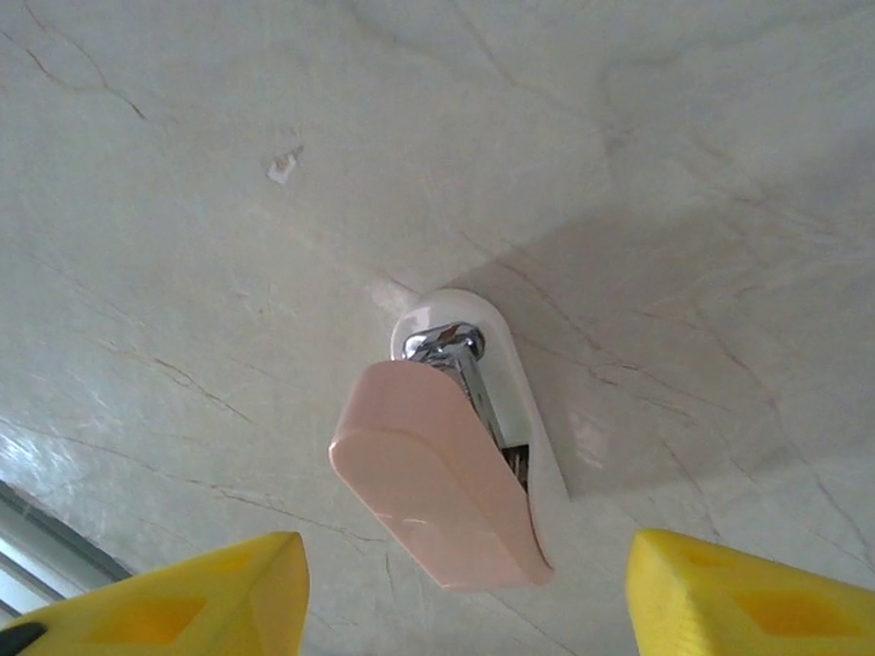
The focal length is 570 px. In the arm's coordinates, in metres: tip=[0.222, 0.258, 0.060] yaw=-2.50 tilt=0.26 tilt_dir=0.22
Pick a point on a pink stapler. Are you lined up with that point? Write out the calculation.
Pink stapler: pixel (441, 490)
Spot straight below the gripper: (477, 520)
Gap right in the picture: about -0.005 m
Gap up in the picture: about 0.009 m
Picture right, in the arm's axes = (cos(yaw), sin(yaw)) = (cos(-2.50), sin(-2.50)) = (-0.801, -0.598)
Picture up, in the arm's axes = (-sin(yaw), cos(yaw)) = (0.598, -0.801)
Move = gap right * picture right + gap up * picture up = -0.005 * (-0.801, -0.598) + 0.009 * (0.598, -0.801) = (0.009, -0.004) m
Goal = tip + move = (0.222, 0.258) + (0.009, -0.004) = (0.231, 0.254) m
Length of the move = sqrt(0.009^2 + (-0.004)^2) = 0.010 m
Lined up (within 0.02 m)? 0.010 < 0.02, so yes
